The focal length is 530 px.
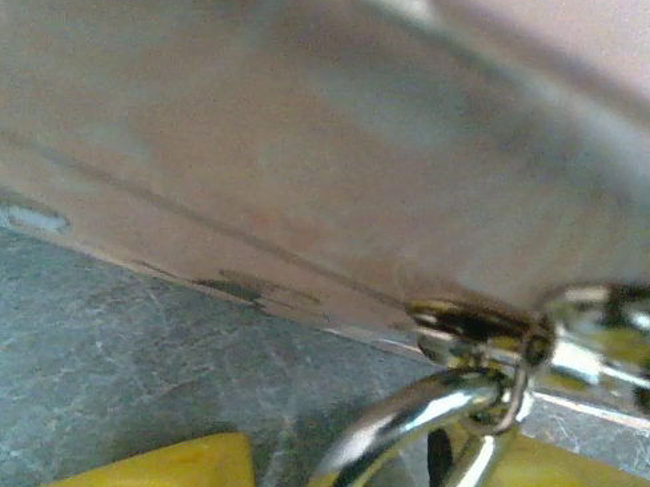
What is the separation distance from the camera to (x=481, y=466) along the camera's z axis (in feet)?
0.215

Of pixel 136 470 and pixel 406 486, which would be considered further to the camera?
pixel 406 486

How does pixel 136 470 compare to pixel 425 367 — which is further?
pixel 425 367

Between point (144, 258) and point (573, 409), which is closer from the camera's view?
point (144, 258)

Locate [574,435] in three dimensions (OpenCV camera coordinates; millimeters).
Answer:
(56, 43, 116)

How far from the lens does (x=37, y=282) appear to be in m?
0.088

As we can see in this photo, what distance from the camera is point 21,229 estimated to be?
0.274ft

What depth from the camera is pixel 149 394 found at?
0.090 meters

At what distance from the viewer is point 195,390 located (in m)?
0.093

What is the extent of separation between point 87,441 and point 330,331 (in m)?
0.045

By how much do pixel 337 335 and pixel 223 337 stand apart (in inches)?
0.85

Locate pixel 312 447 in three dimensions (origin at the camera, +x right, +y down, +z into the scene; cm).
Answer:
(-0.2, 3.8, 9.7)

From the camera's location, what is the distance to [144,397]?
9.0 centimetres

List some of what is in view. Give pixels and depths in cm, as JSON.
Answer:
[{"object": "silver-shackled padlock", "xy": [374, 439], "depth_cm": 6.5}]

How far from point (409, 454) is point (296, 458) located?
0.076ft

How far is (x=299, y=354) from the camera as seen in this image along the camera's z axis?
100mm

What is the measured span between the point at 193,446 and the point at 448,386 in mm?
41

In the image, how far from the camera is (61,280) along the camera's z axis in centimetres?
8.9
